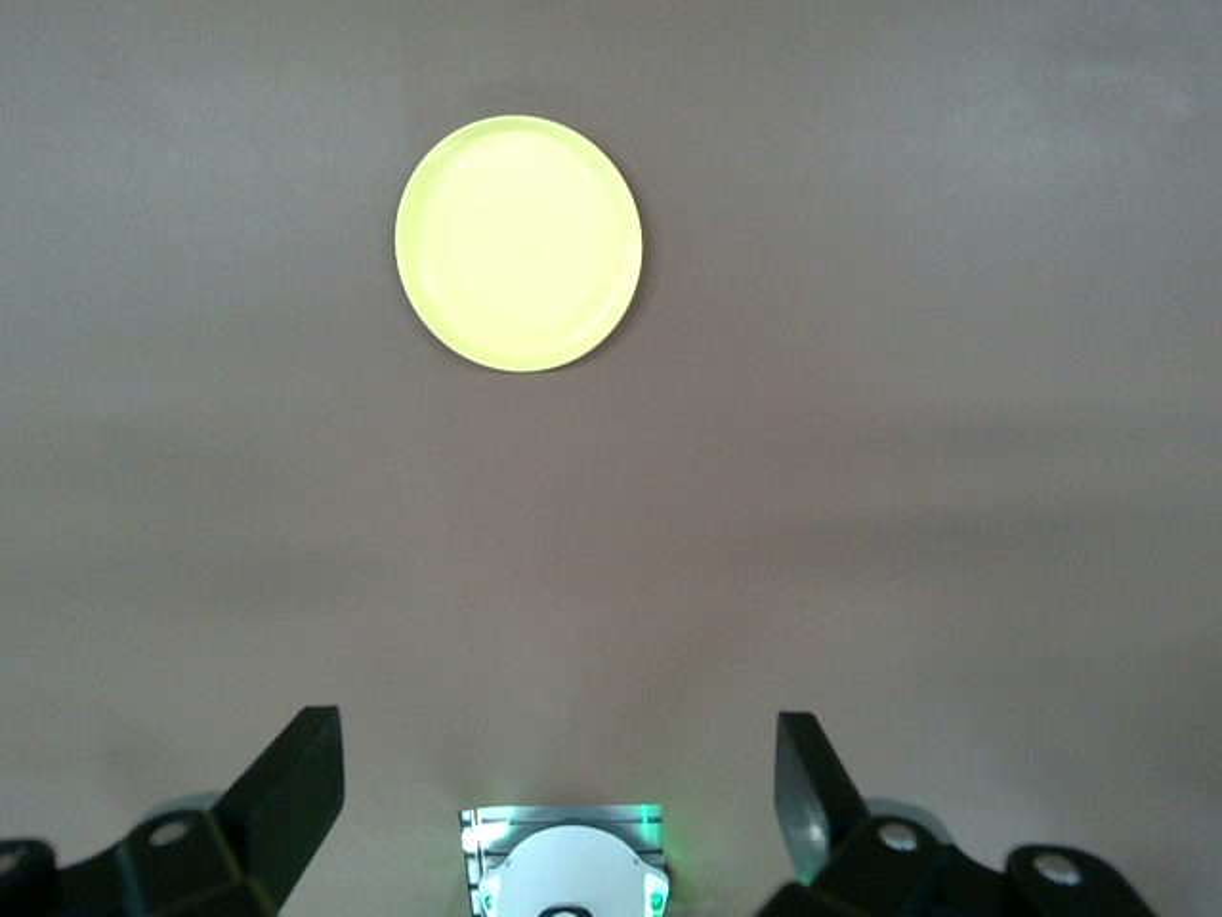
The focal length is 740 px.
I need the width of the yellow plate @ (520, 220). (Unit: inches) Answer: 7.3 inches
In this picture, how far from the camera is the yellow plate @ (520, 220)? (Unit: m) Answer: 0.561 metres
